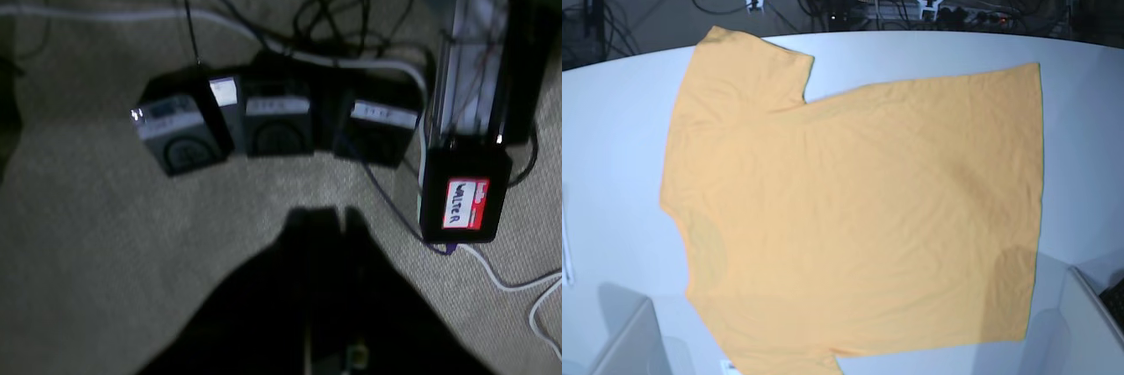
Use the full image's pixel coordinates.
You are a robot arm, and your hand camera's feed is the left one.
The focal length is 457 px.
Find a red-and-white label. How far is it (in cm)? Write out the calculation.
Pixel: (466, 200)
Edge pixels: (461, 227), (470, 177)
Size in pixels = √((470 − 461)² + (227 − 177)²) = 51 px
Physical size ≈ 6.7 cm
Distance from the camera = focal length × physical size ÷ size in pixels = 457 × 6.7 ÷ 51 = 60.0 cm
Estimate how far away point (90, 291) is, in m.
0.830
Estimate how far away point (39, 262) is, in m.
0.794
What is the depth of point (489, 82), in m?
0.517
